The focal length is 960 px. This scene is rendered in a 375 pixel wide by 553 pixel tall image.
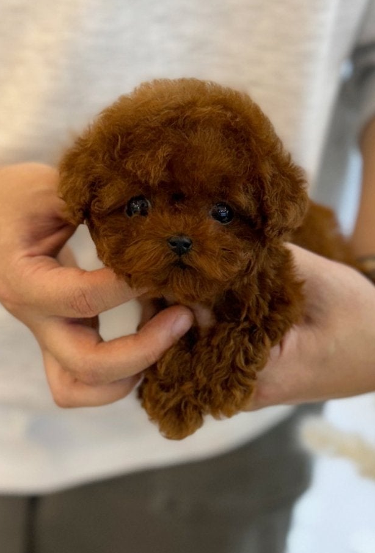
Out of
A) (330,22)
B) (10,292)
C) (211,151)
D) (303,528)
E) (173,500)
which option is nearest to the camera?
(211,151)

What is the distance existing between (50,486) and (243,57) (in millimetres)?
395

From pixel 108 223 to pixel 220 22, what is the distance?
0.30 metres

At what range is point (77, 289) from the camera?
1.53 feet

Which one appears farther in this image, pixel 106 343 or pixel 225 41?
pixel 225 41

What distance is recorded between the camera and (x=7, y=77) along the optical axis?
687mm

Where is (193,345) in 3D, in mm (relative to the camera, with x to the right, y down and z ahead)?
(3, 34, 485)

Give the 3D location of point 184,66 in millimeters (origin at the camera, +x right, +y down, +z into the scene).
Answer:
(-2, -153, 694)

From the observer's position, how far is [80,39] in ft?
2.14

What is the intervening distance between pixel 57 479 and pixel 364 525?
126cm

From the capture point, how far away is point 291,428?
34.7 inches

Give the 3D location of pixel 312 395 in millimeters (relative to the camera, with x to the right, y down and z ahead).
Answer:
(72, 68, 563)

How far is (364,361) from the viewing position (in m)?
0.56

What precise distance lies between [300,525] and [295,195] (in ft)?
5.27

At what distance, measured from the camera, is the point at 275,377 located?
0.51 m

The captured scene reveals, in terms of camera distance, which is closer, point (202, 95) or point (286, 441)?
point (202, 95)

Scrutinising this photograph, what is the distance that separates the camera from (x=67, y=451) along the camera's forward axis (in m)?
0.81

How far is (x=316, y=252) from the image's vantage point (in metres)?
0.57

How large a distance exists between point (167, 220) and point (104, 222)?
4 centimetres

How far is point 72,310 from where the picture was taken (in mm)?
475

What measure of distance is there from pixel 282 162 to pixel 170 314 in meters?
0.09

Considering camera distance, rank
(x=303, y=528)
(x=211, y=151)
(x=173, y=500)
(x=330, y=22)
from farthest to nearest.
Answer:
(x=303, y=528)
(x=173, y=500)
(x=330, y=22)
(x=211, y=151)

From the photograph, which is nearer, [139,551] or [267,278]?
[267,278]
